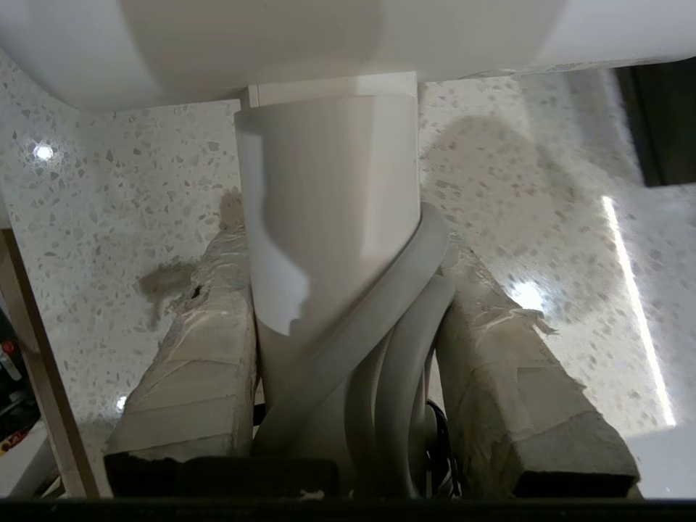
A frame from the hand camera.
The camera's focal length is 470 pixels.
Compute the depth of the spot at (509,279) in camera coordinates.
Roughly 0.206 meters

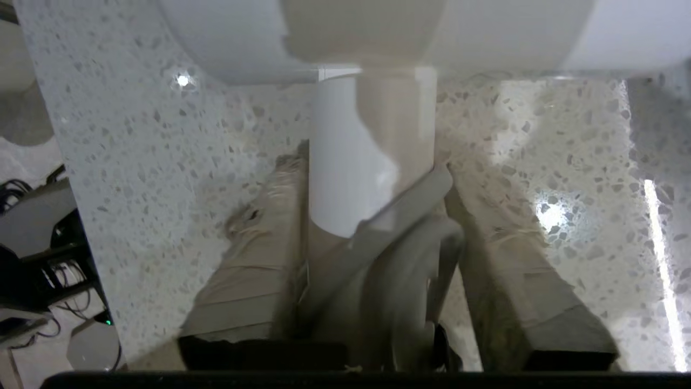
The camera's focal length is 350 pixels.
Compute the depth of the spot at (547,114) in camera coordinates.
Roughly 0.121 meters

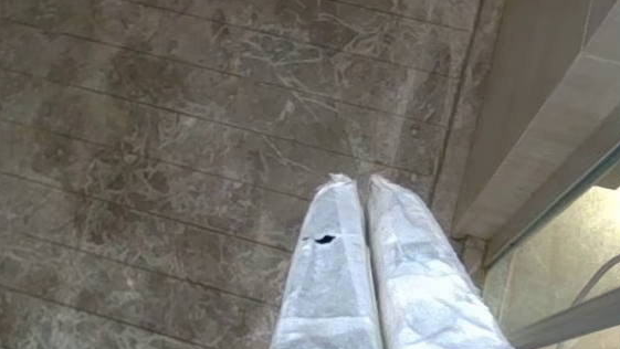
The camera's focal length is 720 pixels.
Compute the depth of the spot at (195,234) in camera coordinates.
Roughly 0.957 meters

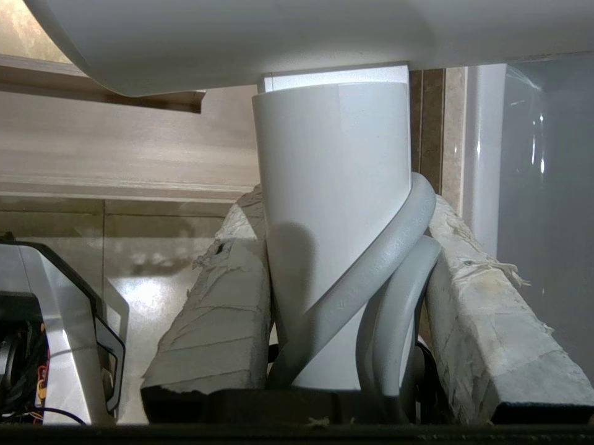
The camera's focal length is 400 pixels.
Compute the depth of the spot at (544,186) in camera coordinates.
Roughly 0.570 meters

